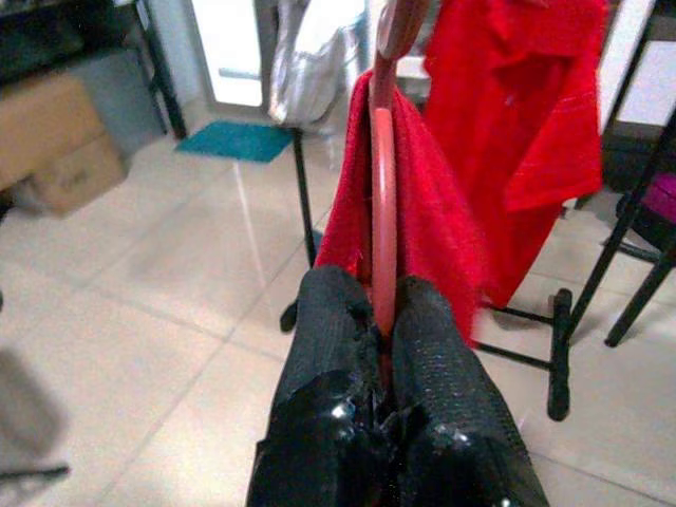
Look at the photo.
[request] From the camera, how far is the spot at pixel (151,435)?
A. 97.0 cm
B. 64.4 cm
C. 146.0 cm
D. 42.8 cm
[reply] A
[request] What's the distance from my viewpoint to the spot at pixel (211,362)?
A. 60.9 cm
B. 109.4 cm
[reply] B
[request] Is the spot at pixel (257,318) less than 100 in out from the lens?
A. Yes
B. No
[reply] A
